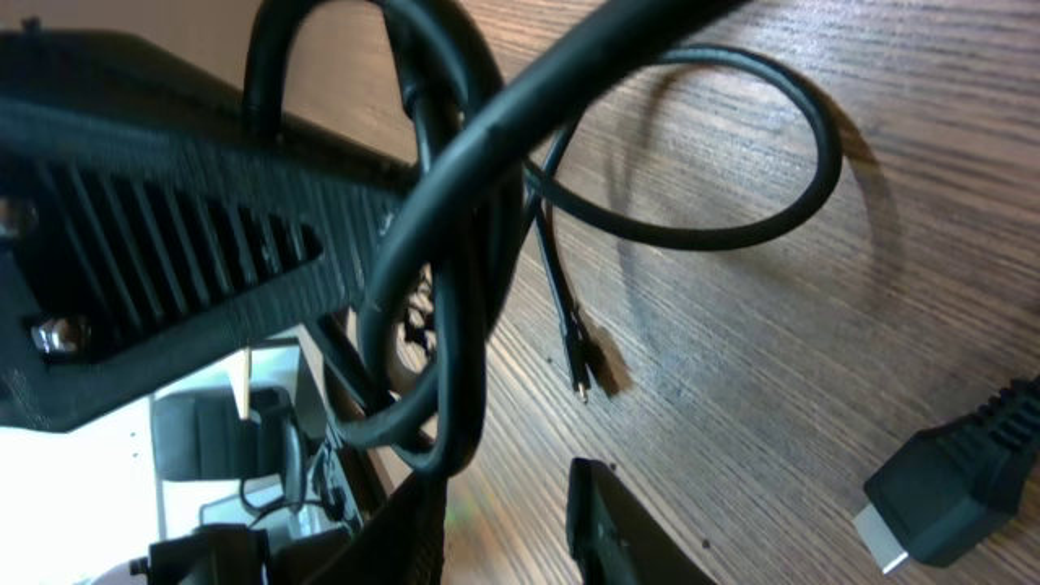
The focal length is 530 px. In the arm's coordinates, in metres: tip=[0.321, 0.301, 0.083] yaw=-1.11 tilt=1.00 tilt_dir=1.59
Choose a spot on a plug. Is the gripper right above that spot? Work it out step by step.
Plug: at (944, 489)
Going straight down, the gripper lands at: (788, 403)
Offset right in the picture: about 0.041 m
Offset up in the picture: about -0.007 m
Picture right, in the arm's axes = (cos(yaw), sin(yaw)) = (cos(-1.11), sin(-1.11)) = (0.445, -0.896)
Picture up, in the arm's axes = (-sin(yaw), cos(yaw)) = (0.896, 0.445)
Move = offset right * picture right + offset up * picture up = 0.041 * (0.445, -0.896) + (-0.007) * (0.896, 0.445) = (0.012, -0.040) m
New position = tip + move = (0.321, 0.301) + (0.012, -0.040) = (0.333, 0.261) m
Length of the move = sqrt(0.012^2 + (-0.040)^2) = 0.042 m
Lined up (within 0.02 m)? 0.042 >= 0.02, so no
